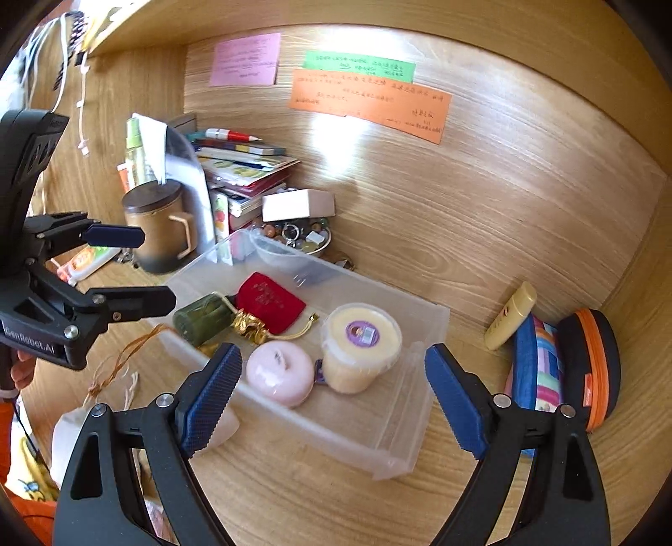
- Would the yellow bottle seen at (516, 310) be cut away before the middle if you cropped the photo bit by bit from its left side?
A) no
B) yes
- A
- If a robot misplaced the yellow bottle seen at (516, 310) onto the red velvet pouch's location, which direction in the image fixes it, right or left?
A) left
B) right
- B
